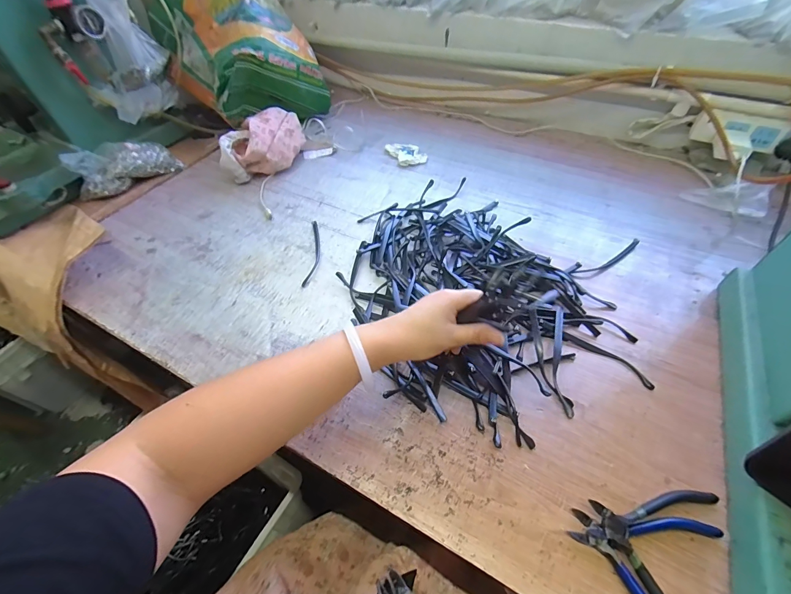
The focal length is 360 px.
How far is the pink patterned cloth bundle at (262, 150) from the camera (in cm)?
70.2
